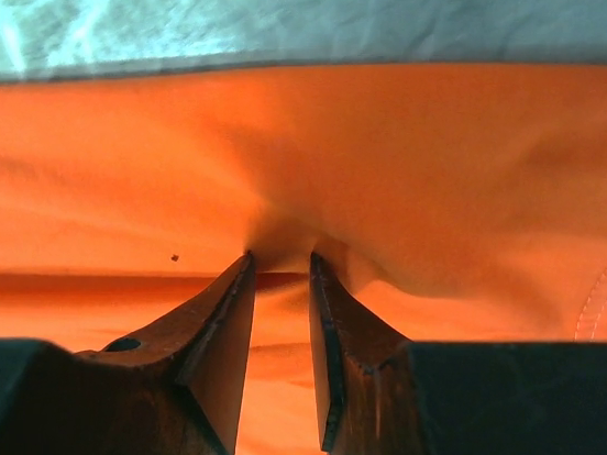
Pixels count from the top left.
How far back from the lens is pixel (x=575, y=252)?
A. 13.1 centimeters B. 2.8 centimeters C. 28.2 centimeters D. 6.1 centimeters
A.
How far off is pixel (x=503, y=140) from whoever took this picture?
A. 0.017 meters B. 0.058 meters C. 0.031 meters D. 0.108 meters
D.
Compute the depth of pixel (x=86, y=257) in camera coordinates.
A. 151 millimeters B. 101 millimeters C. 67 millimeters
A.
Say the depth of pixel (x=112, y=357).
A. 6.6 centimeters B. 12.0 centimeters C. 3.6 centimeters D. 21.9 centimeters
A.
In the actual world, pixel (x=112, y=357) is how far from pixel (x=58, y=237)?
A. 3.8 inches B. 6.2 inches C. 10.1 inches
A.
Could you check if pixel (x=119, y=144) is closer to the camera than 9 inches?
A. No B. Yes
B.
